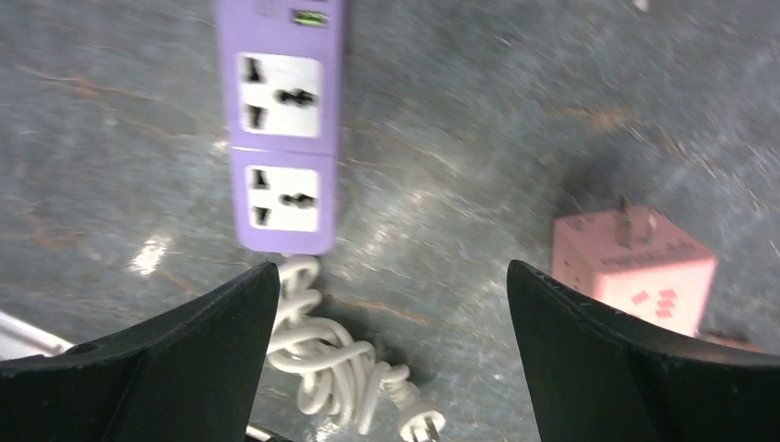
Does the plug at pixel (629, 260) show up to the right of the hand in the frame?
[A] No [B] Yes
[B] Yes
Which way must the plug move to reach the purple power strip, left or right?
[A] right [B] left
[B] left
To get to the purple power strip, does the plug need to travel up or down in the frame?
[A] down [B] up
[B] up
